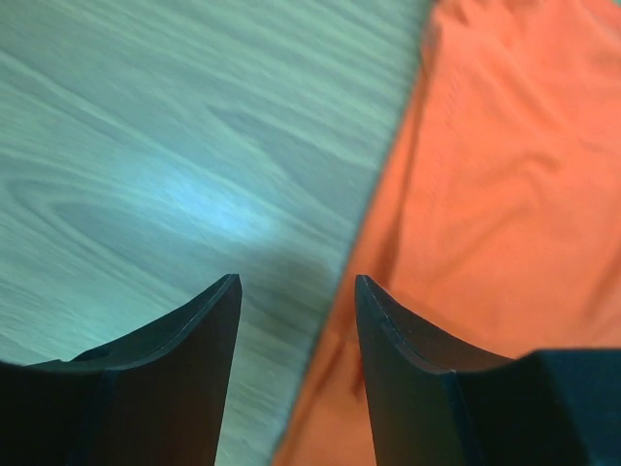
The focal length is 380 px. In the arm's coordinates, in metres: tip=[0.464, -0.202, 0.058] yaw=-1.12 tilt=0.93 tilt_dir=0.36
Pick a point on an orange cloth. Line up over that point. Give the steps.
Orange cloth: at (492, 225)
Where the gripper would land: (291, 279)
Gap right in the picture ≈ 0.099 m
Gap up in the picture ≈ 0.025 m
Picture right, in the arm's axes = (cos(yaw), sin(yaw)) = (cos(-1.12), sin(-1.12)) = (0.436, -0.900)
Picture up, in the arm's axes = (-sin(yaw), cos(yaw)) = (0.900, 0.436)
Move = gap right × picture right + gap up × picture up = 0.099 × (0.436, -0.900) + 0.025 × (0.900, 0.436) = (0.066, -0.078) m
Target = tip + move = (0.464, -0.202) + (0.066, -0.078) = (0.530, -0.280) m
Length of the move = √(0.066² + (-0.078)²) = 0.102 m
Lined up to begin with (within 0.02 m)? 0.102 ≥ 0.02, so no
